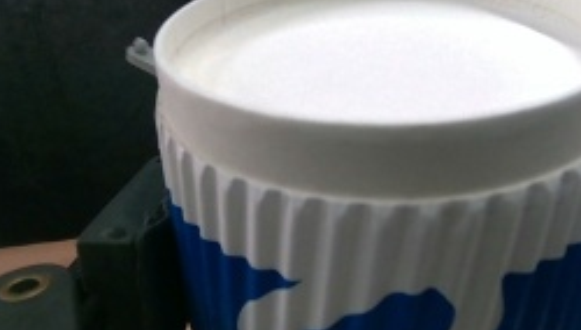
Operator: In this picture, how far from the camera is the spot at (531, 68)? Use centimeters. Reply in plain English.
Robot: About 6.5 cm from the camera.
Operator: In this picture, how far from the camera is the spot at (17, 303)? Use centimeters. Reply in plain English.
Robot: About 6.7 cm from the camera.
Operator: In this picture, how far from the camera is the spot at (177, 8)? Use centimeters. Reply in plain English.
Robot: About 117.8 cm from the camera.
Operator: In this picture, how far from the camera is the spot at (89, 77)? Use centimeters. Reply in plain English.
Robot: About 115.0 cm from the camera.
